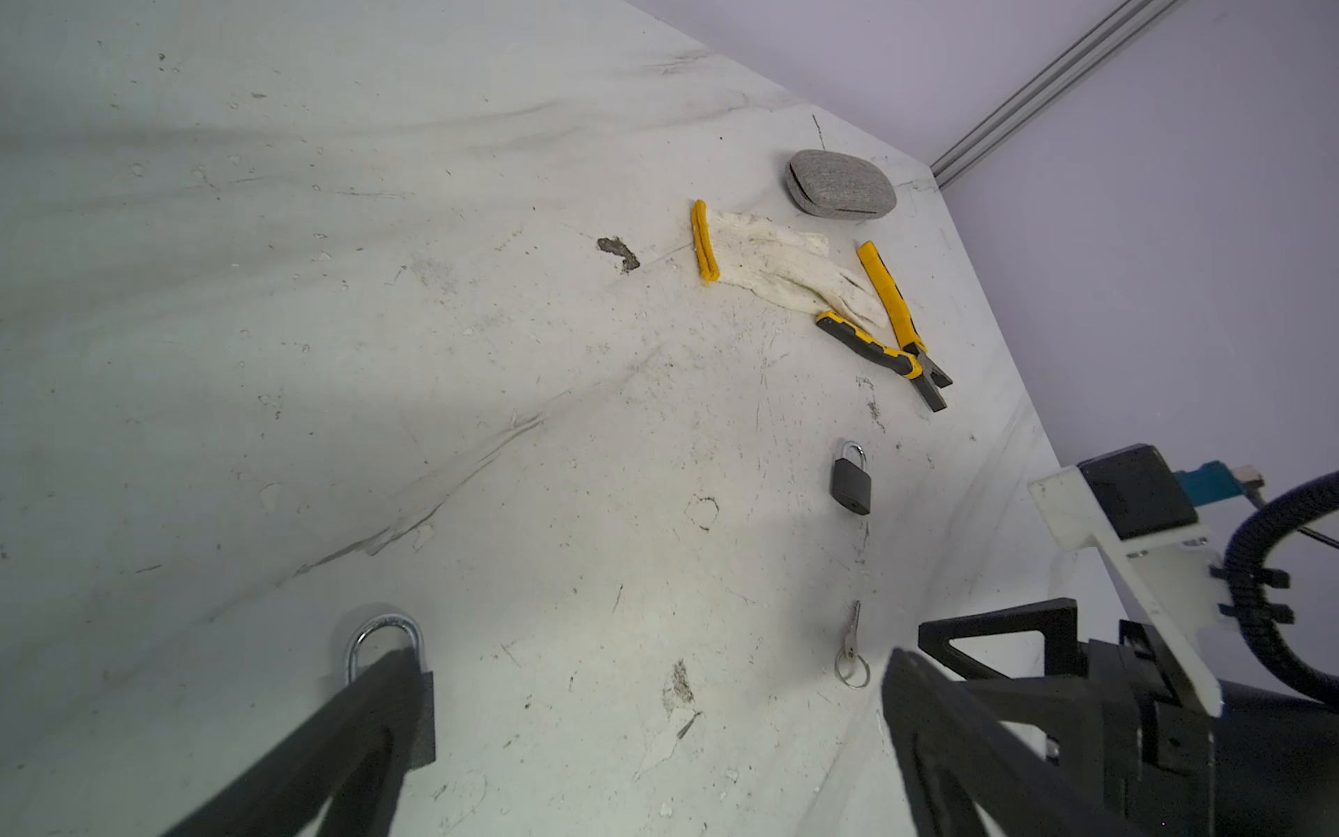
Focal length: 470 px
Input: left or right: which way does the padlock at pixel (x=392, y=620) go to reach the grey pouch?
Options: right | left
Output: right
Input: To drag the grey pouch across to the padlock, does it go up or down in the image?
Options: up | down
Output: down
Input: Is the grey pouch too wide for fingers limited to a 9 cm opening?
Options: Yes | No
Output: No
